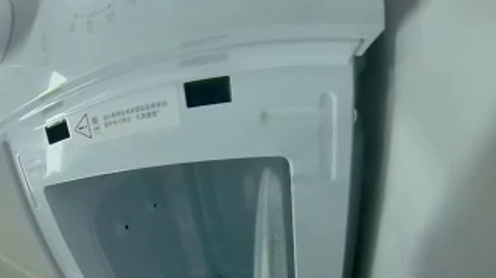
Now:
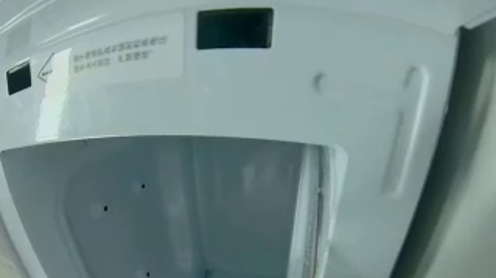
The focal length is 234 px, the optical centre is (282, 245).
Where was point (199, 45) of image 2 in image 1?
[188, 105]
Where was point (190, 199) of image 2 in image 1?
[197, 213]
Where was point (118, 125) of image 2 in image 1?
[141, 160]
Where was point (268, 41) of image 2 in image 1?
[230, 96]
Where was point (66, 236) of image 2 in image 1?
[99, 251]
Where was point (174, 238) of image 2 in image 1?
[187, 249]
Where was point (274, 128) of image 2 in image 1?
[242, 150]
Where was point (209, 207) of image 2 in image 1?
[214, 218]
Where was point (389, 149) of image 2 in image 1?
[319, 151]
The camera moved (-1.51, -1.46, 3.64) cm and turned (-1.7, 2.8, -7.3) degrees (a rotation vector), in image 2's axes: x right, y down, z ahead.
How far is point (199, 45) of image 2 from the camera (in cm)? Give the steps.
In image 1: (188, 105)
Lens distortion: too large to triangulate
Estimated depth ≈ 5.3 cm
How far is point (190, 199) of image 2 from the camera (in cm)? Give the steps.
In image 1: (197, 213)
Lens distortion: small
With the camera's turn undone = (197, 213) rotated by (1.7, -2.8, 7.3) degrees = (189, 194)
Parallax in y = 194 - 199 = -5 px, too small to triangulate
Estimated depth ≈ 34.5 cm
